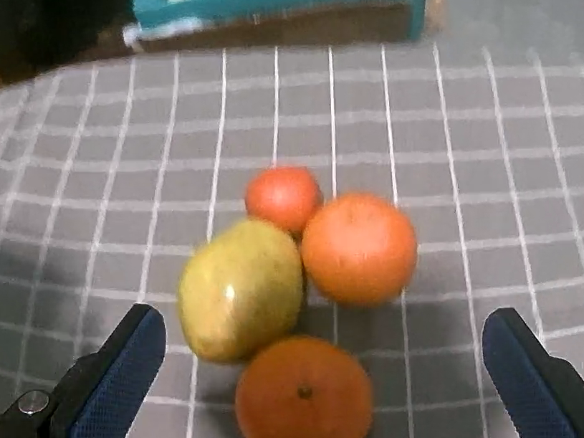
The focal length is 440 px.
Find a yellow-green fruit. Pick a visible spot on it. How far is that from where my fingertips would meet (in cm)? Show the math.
Where the fingertips would meet: pixel (327, 317), depth ≈ 12.9 cm
Yellow-green fruit: pixel (241, 289), depth ≈ 20.4 cm
Forward = object depth − fingertip depth = 20.4 − 12.9 = 7.5 cm
Right of the fingertips ≈ -4.0 cm
Down from the fingertips ≈ 0.8 cm
Straight-line distance = √(forward² + right² + down²) = √(7.5² + (-4.0)² + 0.8²) = 8.5 cm
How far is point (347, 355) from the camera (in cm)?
19.8
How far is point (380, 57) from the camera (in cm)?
32.0
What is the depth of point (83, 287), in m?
0.26
